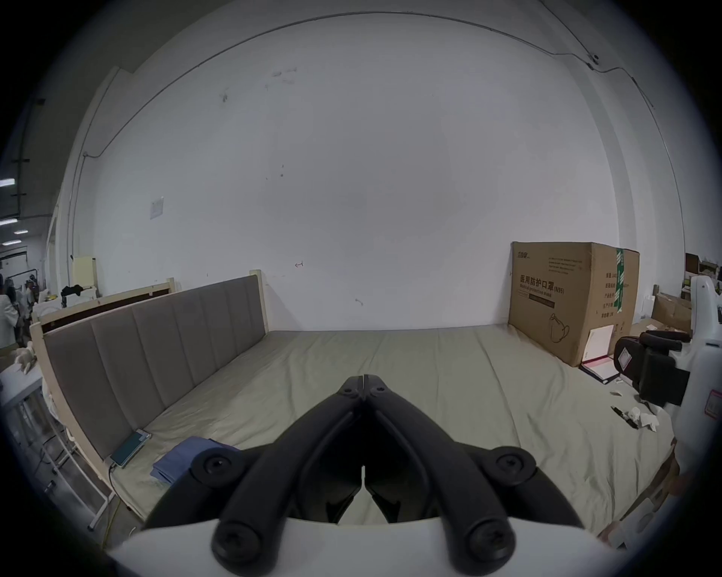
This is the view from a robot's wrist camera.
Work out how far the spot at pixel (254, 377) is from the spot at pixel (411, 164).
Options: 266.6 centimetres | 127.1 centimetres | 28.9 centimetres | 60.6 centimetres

127.1 centimetres

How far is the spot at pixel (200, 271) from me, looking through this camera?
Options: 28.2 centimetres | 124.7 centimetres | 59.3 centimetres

124.7 centimetres

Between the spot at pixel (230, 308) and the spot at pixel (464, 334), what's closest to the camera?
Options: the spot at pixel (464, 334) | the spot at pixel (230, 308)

the spot at pixel (230, 308)

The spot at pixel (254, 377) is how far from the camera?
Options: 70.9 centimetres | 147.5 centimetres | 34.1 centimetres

70.9 centimetres

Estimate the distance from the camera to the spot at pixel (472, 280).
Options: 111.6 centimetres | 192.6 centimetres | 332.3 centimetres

111.6 centimetres

